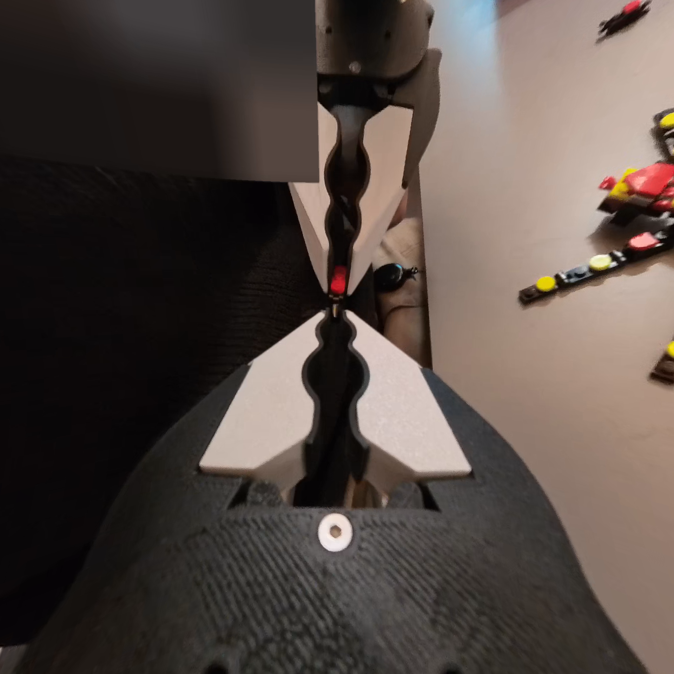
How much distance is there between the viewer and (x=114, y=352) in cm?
13.2

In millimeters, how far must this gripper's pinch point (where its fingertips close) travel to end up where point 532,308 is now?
110

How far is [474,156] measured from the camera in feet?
0.78

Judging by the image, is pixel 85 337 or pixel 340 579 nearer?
pixel 340 579

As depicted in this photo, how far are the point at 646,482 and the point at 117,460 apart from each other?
0.744ft

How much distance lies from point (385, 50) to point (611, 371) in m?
0.19

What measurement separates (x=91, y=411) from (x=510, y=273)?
0.23 metres

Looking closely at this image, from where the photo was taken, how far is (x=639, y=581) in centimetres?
9.9

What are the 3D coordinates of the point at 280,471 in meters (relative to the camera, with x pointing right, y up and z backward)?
(-0.013, -0.032, -0.067)

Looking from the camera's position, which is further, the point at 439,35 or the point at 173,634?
the point at 439,35

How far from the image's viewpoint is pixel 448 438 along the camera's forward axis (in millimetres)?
71

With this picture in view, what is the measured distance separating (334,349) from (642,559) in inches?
6.15

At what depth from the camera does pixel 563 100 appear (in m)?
0.21

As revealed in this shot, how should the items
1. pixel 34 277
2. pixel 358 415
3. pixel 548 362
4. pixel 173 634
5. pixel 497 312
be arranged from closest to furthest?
pixel 173 634 → pixel 358 415 → pixel 34 277 → pixel 548 362 → pixel 497 312

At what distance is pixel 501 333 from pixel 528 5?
0.37 metres

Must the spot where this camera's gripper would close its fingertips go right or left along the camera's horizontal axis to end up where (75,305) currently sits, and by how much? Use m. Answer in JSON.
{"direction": "left", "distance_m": 0.101}

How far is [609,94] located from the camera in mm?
192

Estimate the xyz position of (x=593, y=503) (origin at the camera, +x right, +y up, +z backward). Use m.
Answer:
(0.103, -0.067, -0.113)

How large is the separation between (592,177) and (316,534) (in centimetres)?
24.1

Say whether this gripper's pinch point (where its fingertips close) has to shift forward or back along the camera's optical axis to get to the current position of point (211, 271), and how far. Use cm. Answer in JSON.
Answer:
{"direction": "forward", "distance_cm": 2.9}

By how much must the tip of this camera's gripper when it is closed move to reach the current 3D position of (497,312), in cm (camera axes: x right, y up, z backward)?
(9.5, 0.0, -1.5)

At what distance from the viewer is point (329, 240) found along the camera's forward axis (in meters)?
0.16

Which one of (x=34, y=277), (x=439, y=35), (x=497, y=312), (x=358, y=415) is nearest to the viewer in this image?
(x=358, y=415)

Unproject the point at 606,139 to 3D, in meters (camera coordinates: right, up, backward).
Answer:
(0.170, 0.125, -0.179)

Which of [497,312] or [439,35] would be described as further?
[439,35]

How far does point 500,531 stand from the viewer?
0.05 meters

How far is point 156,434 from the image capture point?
5.86 inches
